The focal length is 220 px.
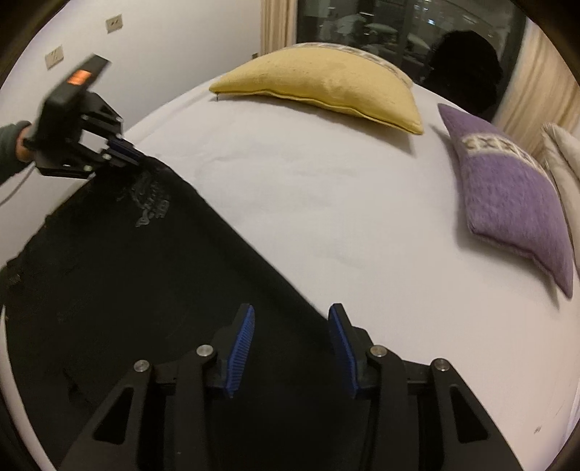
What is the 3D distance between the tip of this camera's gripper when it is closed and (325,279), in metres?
0.12

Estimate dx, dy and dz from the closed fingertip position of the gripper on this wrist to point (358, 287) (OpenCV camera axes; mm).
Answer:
(74, 3, 108)

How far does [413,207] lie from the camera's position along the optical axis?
11.82 inches

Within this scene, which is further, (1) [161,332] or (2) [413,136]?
(2) [413,136]

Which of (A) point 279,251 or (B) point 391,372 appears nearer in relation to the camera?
(B) point 391,372

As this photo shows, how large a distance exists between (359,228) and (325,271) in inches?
3.07

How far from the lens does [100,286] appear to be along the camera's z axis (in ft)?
0.63

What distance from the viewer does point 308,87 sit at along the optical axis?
364 mm

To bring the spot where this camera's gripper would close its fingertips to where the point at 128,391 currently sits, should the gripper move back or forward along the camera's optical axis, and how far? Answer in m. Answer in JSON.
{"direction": "back", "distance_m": 0.077}

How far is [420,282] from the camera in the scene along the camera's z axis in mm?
245

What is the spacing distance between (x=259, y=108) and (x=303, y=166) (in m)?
0.21

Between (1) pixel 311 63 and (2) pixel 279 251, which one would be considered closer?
(2) pixel 279 251

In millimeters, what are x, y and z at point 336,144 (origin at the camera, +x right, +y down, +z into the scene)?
(81, -188, 353)

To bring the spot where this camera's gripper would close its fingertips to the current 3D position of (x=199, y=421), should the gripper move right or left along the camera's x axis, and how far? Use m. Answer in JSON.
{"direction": "left", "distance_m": 0.027}

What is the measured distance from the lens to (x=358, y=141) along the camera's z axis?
366mm

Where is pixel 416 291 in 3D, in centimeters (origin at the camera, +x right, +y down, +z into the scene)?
(15.3, 4.8, 23.9)

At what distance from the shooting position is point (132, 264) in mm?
211

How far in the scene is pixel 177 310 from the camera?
0.20 meters

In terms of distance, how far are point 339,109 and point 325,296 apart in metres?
0.36

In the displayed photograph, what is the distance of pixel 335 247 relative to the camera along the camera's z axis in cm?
25.7

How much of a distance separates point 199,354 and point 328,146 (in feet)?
1.19

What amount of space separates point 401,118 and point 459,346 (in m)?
0.40

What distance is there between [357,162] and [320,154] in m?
0.06

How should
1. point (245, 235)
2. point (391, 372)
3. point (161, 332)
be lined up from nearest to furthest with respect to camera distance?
1. point (391, 372)
2. point (161, 332)
3. point (245, 235)

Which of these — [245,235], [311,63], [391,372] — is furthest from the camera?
[311,63]

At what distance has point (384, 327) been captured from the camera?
217 millimetres

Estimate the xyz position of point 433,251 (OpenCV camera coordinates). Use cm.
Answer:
(20.0, 0.0, 26.7)
